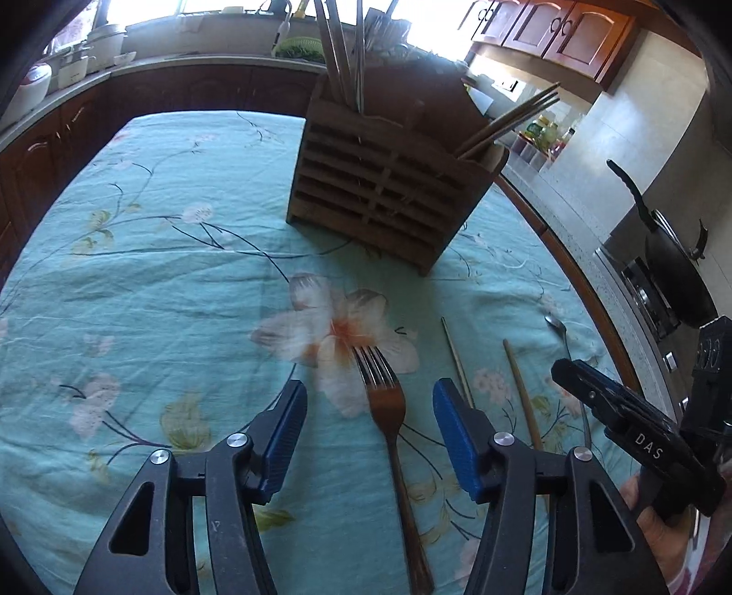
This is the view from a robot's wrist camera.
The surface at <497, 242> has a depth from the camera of 37cm.
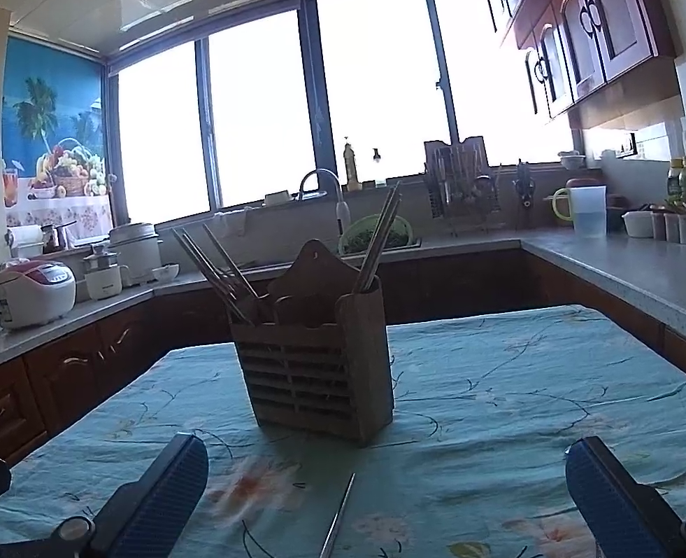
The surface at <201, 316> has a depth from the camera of 162cm.
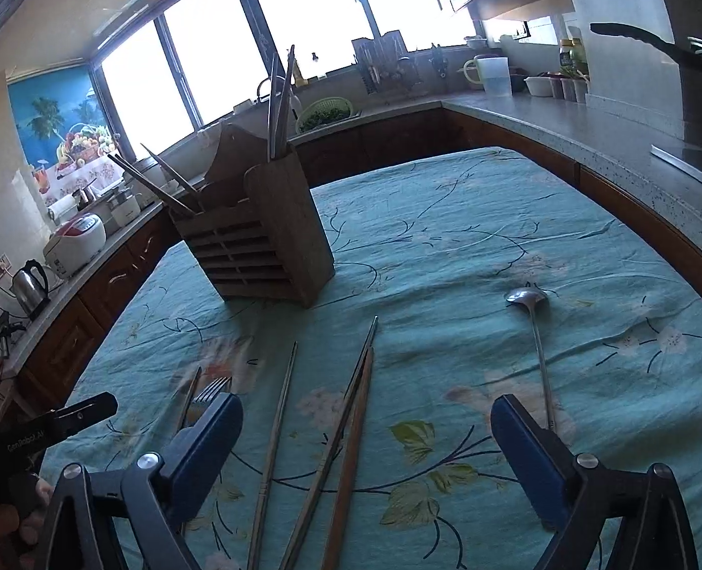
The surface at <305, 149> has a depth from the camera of 125cm.
